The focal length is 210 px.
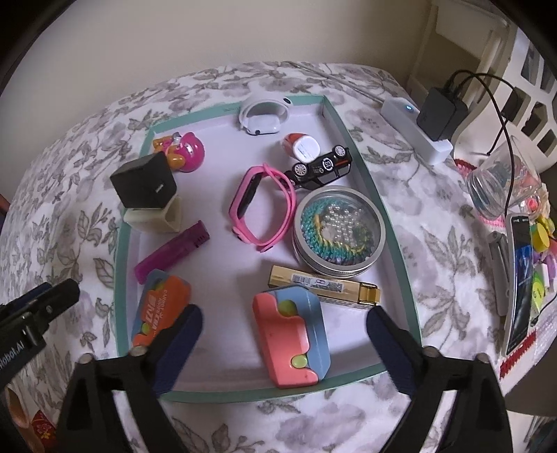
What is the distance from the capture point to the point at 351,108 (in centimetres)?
25.3

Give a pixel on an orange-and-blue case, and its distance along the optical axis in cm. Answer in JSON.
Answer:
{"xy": [160, 310], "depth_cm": 13.6}

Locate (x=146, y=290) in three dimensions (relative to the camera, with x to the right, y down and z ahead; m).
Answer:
(-0.109, 0.036, 0.145)

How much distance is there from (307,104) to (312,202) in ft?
0.542

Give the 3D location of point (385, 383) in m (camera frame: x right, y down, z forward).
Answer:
(0.084, 0.113, 0.134)

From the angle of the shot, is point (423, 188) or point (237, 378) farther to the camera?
point (423, 188)

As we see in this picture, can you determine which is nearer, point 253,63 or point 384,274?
point 384,274

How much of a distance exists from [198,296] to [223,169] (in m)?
0.128

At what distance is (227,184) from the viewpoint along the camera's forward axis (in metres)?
0.201

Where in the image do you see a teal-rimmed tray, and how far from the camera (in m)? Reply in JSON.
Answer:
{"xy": [400, 265], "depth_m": 0.144}

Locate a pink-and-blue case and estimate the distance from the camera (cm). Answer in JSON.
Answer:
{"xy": [291, 335], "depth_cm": 12.3}

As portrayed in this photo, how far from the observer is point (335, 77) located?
28.5 cm

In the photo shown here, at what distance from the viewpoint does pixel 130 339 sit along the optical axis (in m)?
0.136

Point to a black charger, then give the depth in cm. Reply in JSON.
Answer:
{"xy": [146, 185], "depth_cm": 13.8}

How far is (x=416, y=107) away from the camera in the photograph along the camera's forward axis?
274 millimetres

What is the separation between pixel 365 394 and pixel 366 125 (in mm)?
302

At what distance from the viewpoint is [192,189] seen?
20.1 cm

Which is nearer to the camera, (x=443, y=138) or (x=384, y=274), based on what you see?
(x=384, y=274)

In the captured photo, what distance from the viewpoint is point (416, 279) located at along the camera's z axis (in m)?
0.165

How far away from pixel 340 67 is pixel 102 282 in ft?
1.755

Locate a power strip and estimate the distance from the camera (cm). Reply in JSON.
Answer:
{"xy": [418, 134], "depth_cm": 21.0}

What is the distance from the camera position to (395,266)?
15.1cm
